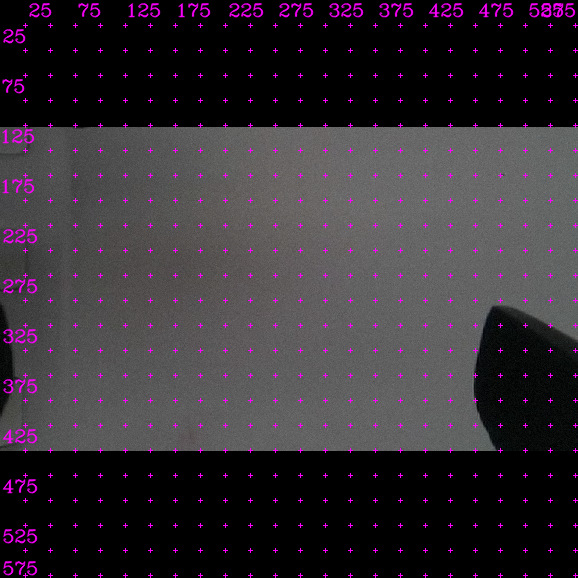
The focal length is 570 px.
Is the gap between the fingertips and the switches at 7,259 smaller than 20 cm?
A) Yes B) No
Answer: A
